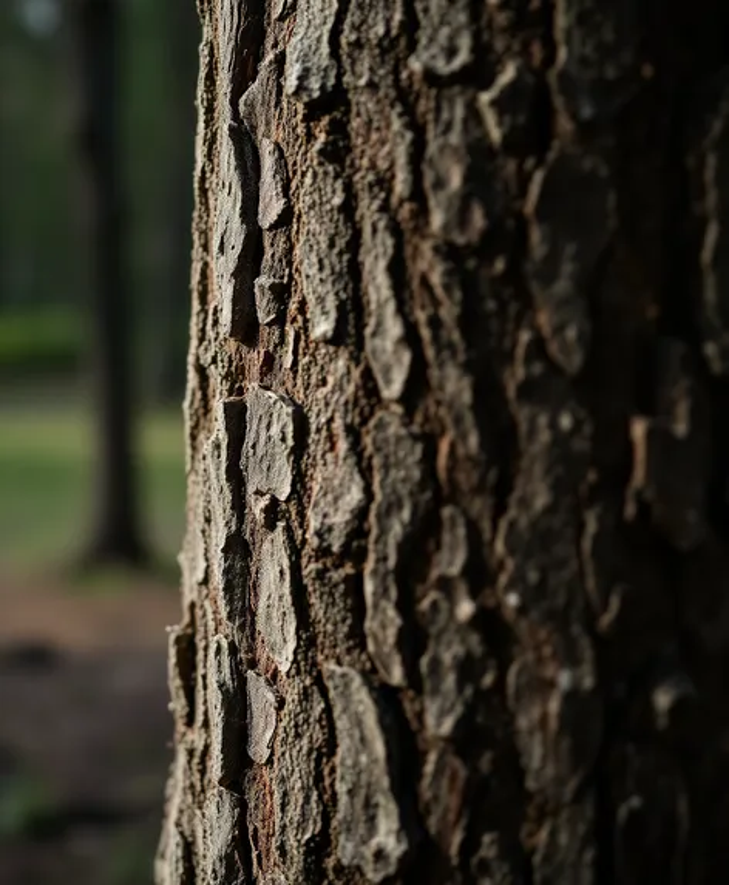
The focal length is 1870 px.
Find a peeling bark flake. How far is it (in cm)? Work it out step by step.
Location: (567, 249)
Endpoints: (562, 368), (572, 150)
Size in the image = sqrt((572 - 562)^2 + (368 - 150)^2) = 218 px
True size: about 9.0 cm
Distance from the camera = focal length * true size / size in the image = 1870 * 9.0 / 218 = 77.2 cm
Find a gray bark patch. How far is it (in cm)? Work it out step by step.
Location: (389, 538)
Endpoints: (383, 677), (399, 414)
Size in the image = sqrt((399 - 383)^2 + (677 - 414)^2) = 263 px
True size: about 11.4 cm
Distance from the camera = focal length * true size / size in the image = 1870 * 11.4 / 263 = 81.1 cm
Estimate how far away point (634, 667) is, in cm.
78.2
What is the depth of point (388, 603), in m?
0.810
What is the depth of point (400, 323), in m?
0.796
